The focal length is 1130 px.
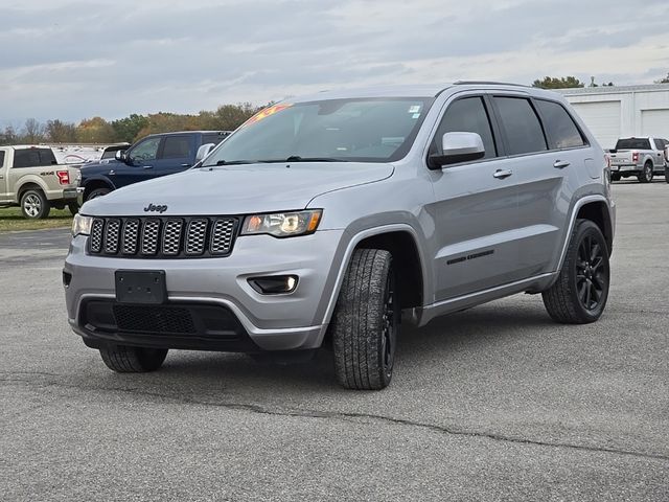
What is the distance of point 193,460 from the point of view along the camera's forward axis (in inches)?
189

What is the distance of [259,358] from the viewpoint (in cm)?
596

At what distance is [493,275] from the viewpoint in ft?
23.9

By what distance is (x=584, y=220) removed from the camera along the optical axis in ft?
27.9

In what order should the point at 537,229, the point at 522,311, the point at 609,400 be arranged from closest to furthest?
the point at 609,400, the point at 537,229, the point at 522,311

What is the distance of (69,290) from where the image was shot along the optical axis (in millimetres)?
6301

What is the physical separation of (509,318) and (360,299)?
322 cm

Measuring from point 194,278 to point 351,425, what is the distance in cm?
109

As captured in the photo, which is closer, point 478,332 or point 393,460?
point 393,460

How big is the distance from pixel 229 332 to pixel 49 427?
1000 millimetres

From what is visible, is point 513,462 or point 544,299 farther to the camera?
point 544,299

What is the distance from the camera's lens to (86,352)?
768 cm

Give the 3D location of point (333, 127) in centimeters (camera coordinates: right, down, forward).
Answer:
(0, -78, 711)

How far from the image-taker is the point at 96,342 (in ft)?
20.7

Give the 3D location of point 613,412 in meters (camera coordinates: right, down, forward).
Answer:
(1.37, 0.80, 5.57)

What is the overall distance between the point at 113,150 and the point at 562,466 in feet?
104

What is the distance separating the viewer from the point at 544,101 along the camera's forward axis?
335 inches

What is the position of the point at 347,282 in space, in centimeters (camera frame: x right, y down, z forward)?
(7, 17, 595)

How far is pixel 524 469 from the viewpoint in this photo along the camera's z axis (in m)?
4.59

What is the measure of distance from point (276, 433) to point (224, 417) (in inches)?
17.9

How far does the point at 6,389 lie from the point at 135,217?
1.36m

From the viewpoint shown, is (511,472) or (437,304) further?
(437,304)

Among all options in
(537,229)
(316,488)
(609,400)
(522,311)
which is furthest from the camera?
(522,311)
